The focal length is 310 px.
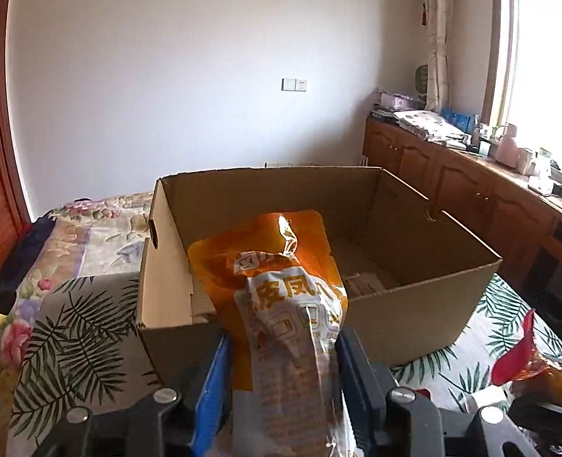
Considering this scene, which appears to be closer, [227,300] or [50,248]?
[227,300]

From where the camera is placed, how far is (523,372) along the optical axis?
105mm

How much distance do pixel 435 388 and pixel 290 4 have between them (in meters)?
2.121

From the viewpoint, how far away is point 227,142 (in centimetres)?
198.6

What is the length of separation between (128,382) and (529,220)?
1466 mm

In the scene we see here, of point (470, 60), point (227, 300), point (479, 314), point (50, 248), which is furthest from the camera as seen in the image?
point (470, 60)

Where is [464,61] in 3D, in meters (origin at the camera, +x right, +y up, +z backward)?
(1.203, 1.157, -1.554)

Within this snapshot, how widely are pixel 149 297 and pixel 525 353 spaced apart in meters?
0.226

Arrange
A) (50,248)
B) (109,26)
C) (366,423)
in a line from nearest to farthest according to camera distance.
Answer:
(366,423) → (50,248) → (109,26)

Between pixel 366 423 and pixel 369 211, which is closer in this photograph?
pixel 366 423

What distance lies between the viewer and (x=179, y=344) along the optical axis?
0.534 feet

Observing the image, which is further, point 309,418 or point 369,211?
point 369,211

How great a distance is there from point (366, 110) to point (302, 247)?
229.1cm

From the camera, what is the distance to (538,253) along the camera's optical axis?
0.973 meters

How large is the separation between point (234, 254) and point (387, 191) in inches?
12.96

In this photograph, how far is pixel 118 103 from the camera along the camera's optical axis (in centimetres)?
161.7

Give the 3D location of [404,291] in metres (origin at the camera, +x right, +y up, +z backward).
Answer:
(0.086, -0.042, -0.197)

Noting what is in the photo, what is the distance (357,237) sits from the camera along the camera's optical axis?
1.531ft

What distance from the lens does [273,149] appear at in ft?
6.904

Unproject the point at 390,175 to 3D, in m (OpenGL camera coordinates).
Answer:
(0.151, 0.075, -0.403)

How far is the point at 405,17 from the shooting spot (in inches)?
70.56

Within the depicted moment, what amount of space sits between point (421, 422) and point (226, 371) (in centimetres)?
7.0

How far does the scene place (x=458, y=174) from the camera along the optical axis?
4.636 feet
